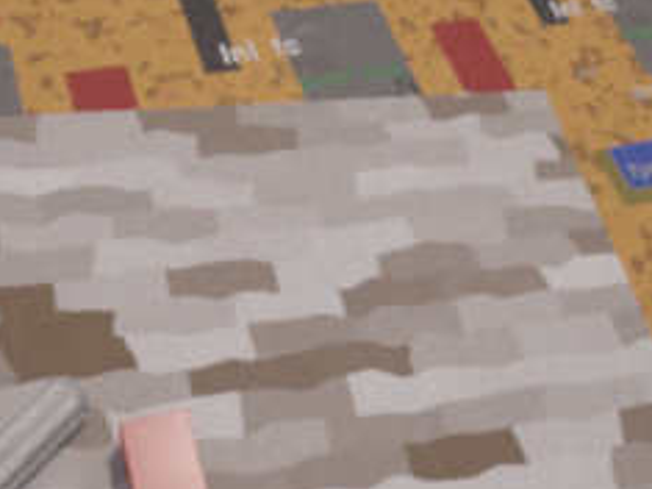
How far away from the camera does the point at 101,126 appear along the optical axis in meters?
0.33

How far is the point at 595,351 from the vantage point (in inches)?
13.00

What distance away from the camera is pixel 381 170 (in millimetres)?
351

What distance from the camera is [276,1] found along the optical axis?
388mm

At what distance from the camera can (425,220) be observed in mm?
343
